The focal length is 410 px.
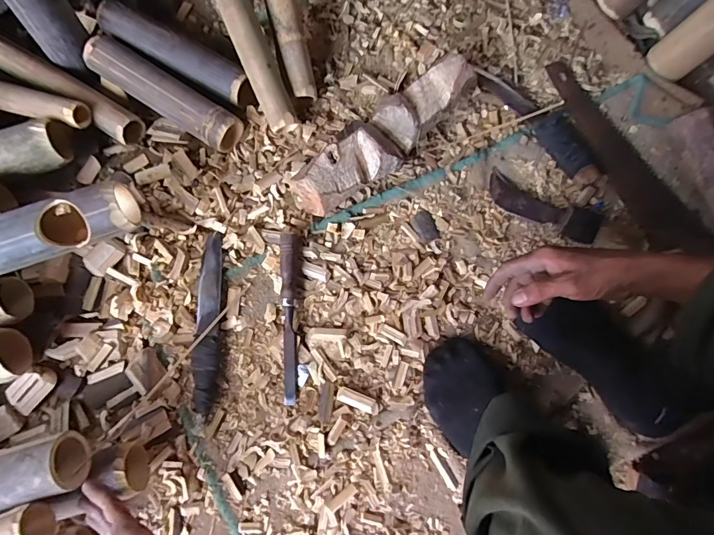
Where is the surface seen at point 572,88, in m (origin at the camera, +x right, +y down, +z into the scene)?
(0.360, -0.299, 0.686)

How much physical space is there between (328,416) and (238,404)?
0.416 ft

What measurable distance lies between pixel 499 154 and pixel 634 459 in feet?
1.57

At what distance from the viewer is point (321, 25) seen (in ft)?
2.32

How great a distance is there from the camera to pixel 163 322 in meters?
0.59

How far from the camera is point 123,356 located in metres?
0.59

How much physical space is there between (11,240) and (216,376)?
0.969ft

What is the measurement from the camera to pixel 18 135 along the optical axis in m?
0.57

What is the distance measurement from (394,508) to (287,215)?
44.0 cm

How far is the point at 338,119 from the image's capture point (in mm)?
670

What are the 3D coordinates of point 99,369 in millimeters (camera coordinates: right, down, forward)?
(-364, 144, 581)

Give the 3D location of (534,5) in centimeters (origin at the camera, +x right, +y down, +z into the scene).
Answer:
(31.3, -46.2, 72.4)

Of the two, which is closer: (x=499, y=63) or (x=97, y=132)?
(x=97, y=132)

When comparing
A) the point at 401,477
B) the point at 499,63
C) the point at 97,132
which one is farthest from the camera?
the point at 499,63

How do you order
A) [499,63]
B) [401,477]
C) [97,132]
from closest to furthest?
1. [401,477]
2. [97,132]
3. [499,63]

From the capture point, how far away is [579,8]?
713 millimetres

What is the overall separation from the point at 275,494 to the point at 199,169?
1.597 ft

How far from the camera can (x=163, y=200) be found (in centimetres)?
63.3

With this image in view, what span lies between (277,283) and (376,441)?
0.26m

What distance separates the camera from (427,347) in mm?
593

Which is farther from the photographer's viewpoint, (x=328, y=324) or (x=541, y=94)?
(x=541, y=94)

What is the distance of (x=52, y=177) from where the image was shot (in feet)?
2.01

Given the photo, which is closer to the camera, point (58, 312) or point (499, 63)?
point (58, 312)
